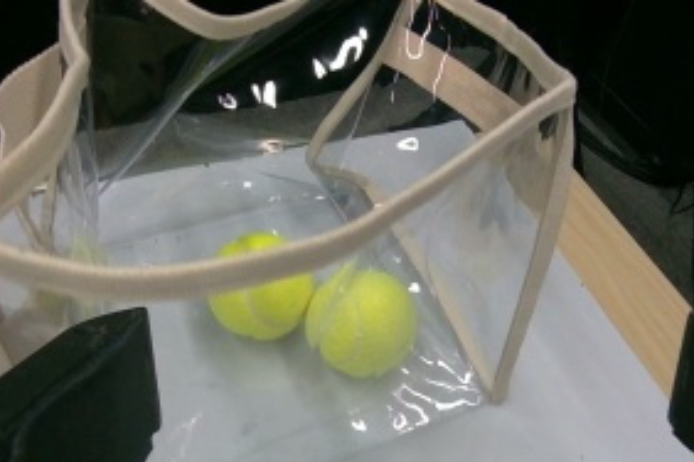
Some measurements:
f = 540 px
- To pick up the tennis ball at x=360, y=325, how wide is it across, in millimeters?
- about 62 mm
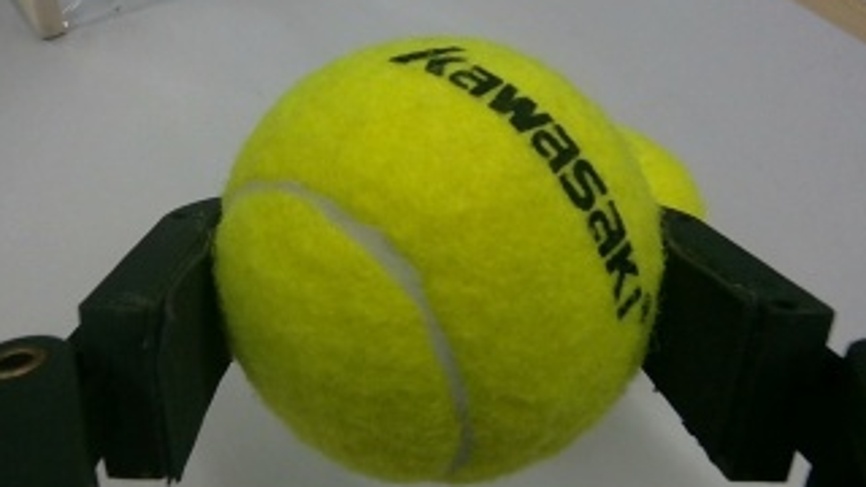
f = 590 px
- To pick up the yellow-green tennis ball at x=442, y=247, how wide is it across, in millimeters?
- about 59 mm
